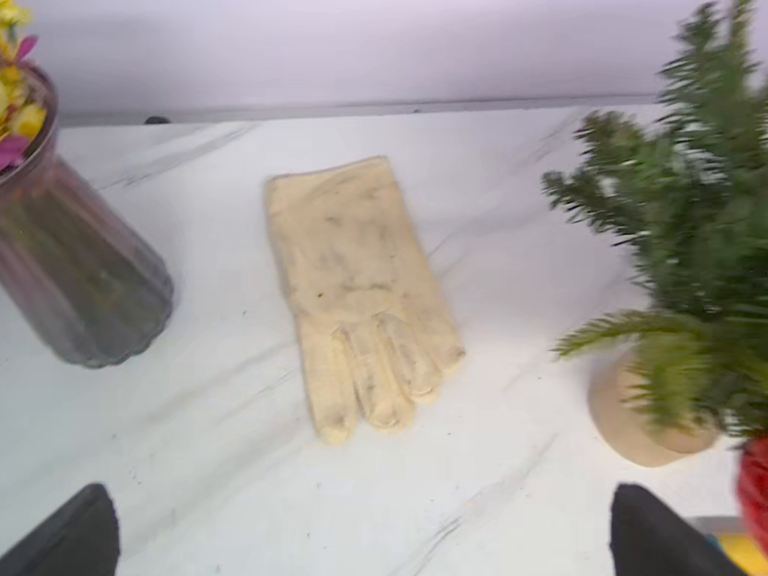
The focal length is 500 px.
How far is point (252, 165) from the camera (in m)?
0.517
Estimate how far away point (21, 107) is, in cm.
24.4
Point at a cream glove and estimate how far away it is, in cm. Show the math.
Pixel: (379, 342)
Edge pixels: (339, 167), (398, 430)
Size in pixels = sqrt((398 - 339)^2 + (430 - 167)^2) = 270 px
Actual size ≈ 24.6 cm
Distance = focal length * actual size / size in pixels = 500 * 24.6 / 270 = 45.6 cm
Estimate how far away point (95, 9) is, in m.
0.471
